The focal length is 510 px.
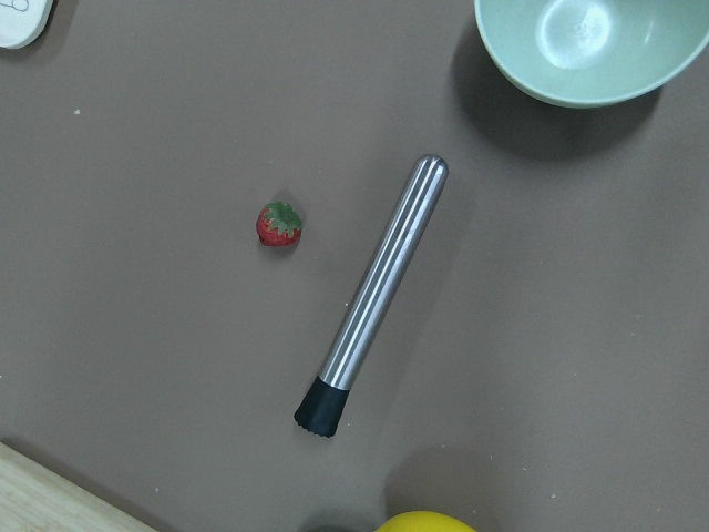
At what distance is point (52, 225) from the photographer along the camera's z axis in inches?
17.07

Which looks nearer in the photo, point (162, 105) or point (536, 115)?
point (536, 115)

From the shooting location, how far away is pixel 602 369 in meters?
0.334

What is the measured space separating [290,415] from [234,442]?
52mm

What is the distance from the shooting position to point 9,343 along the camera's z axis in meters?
0.442

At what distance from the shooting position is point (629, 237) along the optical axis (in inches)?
13.03

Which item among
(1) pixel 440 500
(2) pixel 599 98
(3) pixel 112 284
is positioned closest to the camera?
(2) pixel 599 98

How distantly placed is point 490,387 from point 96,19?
0.429m

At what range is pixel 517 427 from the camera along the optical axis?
0.345 meters

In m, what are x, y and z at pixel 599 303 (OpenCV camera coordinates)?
(0.159, 0.025, 0.335)

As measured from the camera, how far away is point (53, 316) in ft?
1.417

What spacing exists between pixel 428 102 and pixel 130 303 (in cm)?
28.1

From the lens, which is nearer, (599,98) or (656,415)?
(599,98)

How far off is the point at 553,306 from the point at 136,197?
0.328m

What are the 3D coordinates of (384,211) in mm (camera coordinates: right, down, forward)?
(21, -38, 367)

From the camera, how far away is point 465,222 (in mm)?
355

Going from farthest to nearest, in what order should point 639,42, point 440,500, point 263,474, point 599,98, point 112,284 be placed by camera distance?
point 112,284 → point 263,474 → point 440,500 → point 639,42 → point 599,98

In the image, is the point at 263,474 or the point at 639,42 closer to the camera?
the point at 639,42

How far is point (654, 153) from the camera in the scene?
0.329 meters

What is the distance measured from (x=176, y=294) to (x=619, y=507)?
34.8 cm

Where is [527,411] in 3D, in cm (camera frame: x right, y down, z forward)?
(11.5, 9.9, 34.4)

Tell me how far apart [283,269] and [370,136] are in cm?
11.7

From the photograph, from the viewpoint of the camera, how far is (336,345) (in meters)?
0.353
